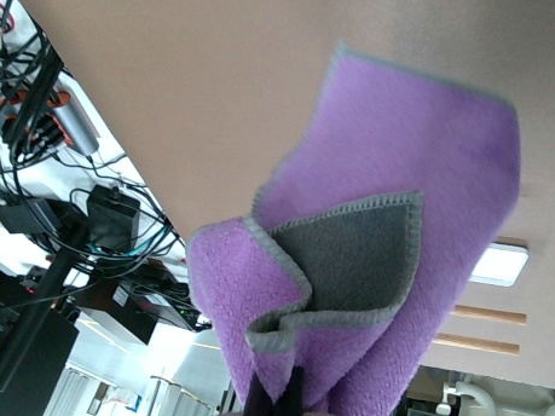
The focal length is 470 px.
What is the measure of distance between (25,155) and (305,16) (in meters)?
0.430

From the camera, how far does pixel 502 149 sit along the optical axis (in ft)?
0.645

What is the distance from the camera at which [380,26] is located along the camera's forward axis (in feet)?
1.313

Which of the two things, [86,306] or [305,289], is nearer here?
[305,289]

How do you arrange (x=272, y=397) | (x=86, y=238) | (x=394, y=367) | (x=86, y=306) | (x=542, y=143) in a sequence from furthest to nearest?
(x=86, y=306) > (x=86, y=238) > (x=542, y=143) > (x=394, y=367) > (x=272, y=397)

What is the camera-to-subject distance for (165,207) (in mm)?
769

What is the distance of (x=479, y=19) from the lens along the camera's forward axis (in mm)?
367

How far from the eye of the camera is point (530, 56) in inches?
14.82

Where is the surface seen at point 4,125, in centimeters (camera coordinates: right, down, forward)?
(-35.7, -10.8, 63.9)

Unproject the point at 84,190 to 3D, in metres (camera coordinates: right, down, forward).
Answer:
(-0.330, -0.030, 0.825)

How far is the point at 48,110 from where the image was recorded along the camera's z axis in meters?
0.614

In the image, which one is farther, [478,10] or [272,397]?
[478,10]

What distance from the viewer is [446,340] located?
84.7cm

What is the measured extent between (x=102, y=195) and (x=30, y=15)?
1.154 ft

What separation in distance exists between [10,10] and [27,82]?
0.297ft

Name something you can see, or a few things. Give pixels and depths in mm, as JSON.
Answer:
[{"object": "towel", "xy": [405, 168], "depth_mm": 194}]

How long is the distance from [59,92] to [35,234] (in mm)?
450

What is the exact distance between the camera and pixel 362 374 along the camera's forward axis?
16.0 cm
